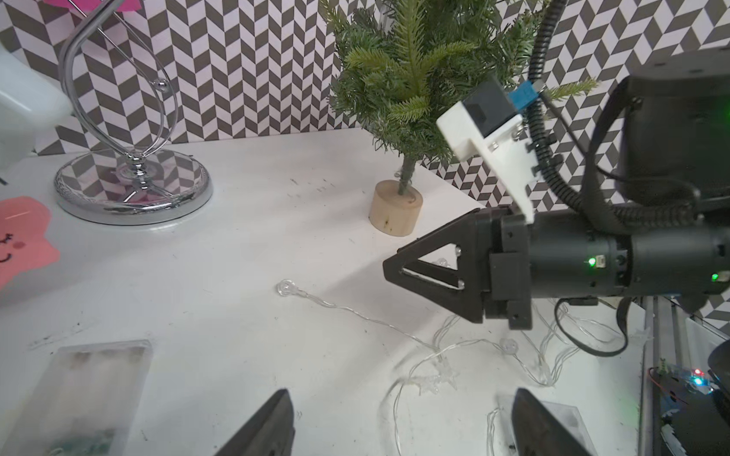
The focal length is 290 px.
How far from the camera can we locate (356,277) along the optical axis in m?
0.362

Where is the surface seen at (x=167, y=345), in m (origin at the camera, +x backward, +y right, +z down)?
(-0.252, -0.167, 0.093)

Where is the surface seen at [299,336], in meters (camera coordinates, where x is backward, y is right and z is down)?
(-0.287, -0.063, 0.099)

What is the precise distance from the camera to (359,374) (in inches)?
10.71

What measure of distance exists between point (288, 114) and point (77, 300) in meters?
0.466

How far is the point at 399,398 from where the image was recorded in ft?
0.867

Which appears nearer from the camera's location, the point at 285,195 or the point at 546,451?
the point at 546,451

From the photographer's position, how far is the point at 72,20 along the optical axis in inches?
14.27

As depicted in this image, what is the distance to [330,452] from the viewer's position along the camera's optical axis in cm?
22.2

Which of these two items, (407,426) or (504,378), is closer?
(407,426)

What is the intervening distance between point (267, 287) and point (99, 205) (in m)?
0.212

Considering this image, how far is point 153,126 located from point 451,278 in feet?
1.711

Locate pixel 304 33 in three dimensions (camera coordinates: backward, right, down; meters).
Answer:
(-0.550, -0.116, -0.351)

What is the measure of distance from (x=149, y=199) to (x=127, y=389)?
21.0 centimetres

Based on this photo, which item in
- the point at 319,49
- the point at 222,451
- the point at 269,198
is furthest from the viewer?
the point at 319,49

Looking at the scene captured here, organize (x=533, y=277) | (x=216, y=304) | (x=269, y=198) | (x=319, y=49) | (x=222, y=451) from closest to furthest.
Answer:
(x=222, y=451) → (x=533, y=277) → (x=216, y=304) → (x=269, y=198) → (x=319, y=49)

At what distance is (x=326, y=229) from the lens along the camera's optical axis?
41.7cm

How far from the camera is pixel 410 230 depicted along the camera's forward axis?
0.449 metres

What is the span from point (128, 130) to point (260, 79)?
227mm

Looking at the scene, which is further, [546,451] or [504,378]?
[504,378]

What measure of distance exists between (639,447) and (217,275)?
17.94 inches

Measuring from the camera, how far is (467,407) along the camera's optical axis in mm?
273

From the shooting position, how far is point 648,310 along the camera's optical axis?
1.468 feet
